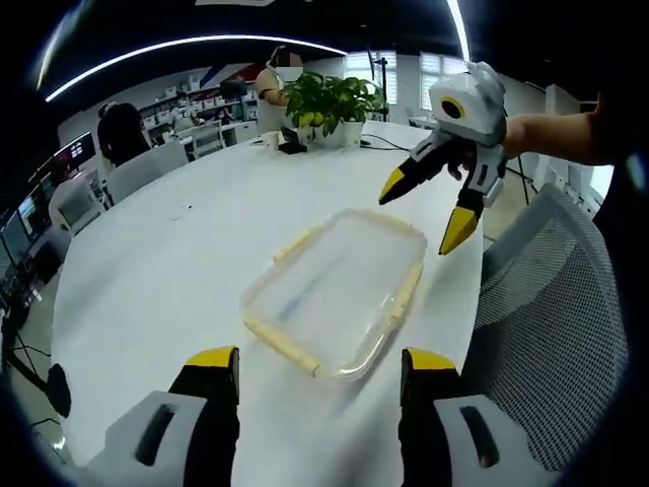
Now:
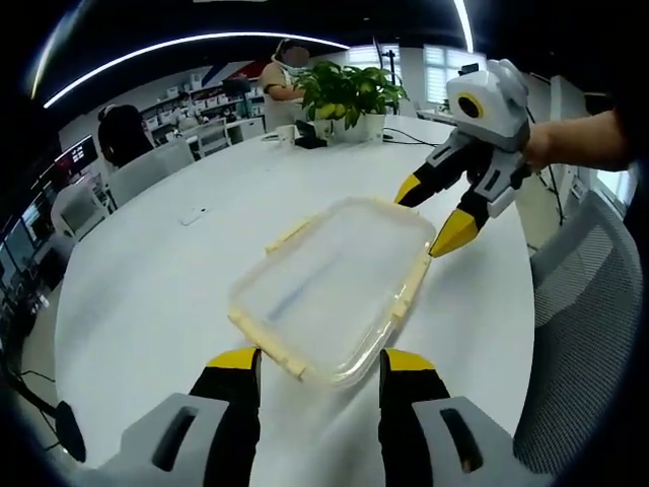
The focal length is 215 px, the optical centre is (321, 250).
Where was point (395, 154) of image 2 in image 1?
[372, 159]
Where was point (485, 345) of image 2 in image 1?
[411, 322]
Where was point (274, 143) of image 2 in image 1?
[260, 148]
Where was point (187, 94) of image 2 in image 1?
[184, 95]
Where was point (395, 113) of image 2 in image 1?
[385, 120]
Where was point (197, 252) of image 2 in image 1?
[182, 240]
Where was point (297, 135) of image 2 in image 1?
[282, 141]
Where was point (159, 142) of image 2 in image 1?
[156, 141]
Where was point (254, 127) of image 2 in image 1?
[248, 130]
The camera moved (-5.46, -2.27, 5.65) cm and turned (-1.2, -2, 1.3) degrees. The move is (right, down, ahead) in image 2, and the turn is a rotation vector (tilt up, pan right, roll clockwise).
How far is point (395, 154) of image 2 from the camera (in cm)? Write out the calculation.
Match in image 1: (372, 159)
Lens distortion: too large to triangulate
Depth ≈ 57.4 cm
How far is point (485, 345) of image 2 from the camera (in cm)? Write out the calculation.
Match in image 1: (411, 322)
Lens distortion: too large to triangulate
Depth ≈ 15.0 cm
